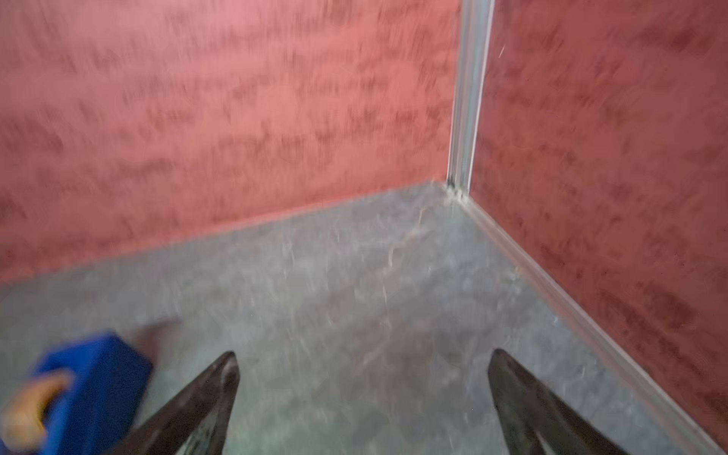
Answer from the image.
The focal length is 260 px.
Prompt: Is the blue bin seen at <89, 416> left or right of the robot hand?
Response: Left

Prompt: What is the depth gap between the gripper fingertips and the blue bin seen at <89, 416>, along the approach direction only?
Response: Around 2.1in

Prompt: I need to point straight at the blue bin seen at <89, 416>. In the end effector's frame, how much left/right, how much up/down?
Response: Left: 8.5in, down: 5.2in

